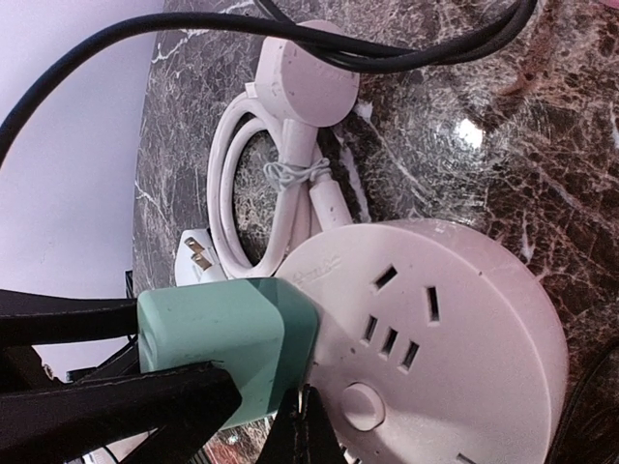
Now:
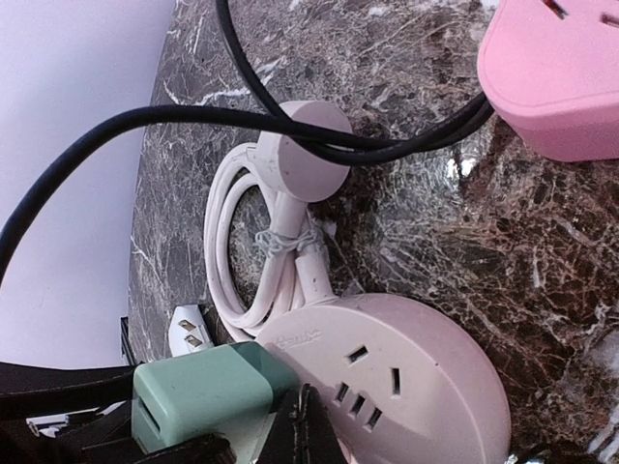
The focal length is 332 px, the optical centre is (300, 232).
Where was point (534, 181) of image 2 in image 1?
[599, 34]
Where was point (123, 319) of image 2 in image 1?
[127, 273]
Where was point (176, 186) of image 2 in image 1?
[183, 113]
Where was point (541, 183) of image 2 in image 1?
[606, 36]
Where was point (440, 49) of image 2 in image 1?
out of view
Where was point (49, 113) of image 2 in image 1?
[49, 58]
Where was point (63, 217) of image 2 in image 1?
[64, 165]
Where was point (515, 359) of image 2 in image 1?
[601, 238]
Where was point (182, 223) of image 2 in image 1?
[189, 150]
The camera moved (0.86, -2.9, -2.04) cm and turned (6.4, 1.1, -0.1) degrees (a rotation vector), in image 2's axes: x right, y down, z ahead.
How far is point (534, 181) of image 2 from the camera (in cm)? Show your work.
In image 1: (599, 34)
Lens distortion: too large to triangulate
Depth by eye ≈ 7.5 cm
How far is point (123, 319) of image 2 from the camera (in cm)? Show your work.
In image 1: (127, 273)
Lens distortion: too large to triangulate
Depth by eye ≈ 51.7 cm
